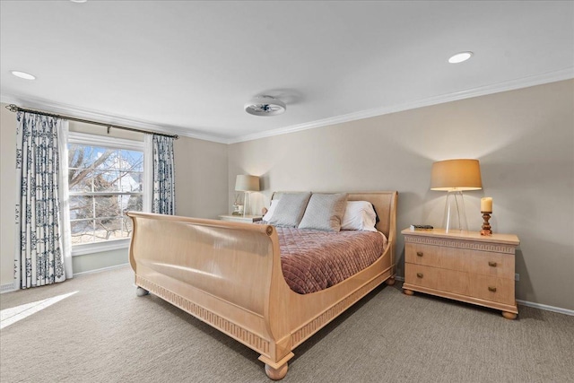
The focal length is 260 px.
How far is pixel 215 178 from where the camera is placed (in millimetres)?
5395

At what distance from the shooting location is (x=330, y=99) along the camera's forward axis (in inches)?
124

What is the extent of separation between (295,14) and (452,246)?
8.21 ft

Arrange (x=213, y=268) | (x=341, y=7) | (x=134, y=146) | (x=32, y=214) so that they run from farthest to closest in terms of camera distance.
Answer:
(x=134, y=146)
(x=32, y=214)
(x=213, y=268)
(x=341, y=7)

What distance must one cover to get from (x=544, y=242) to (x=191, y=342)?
132 inches

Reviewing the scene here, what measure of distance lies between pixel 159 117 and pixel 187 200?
1.61m

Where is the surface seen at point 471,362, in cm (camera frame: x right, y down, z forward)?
(123, 115, 173)

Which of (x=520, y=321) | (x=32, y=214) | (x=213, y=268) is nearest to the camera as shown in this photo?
(x=213, y=268)

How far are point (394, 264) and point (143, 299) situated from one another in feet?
9.72

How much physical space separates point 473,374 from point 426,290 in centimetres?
118

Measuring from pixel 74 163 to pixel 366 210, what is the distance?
4.12 m

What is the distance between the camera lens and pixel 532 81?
2.55m

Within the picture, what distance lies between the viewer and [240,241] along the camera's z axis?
5.68 ft

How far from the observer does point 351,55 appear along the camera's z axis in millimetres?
2160

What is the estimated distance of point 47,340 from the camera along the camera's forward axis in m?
2.03

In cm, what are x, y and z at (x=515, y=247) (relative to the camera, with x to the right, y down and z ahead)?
(202, 49, 229)

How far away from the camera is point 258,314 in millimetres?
1615

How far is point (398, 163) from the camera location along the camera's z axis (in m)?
3.41

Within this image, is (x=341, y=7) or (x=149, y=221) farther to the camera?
(x=149, y=221)

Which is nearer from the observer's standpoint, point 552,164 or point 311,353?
point 311,353

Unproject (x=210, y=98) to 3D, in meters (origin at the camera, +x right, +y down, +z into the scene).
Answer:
(-0.93, -1.14, 3.16)

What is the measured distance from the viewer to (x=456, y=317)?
2365 millimetres
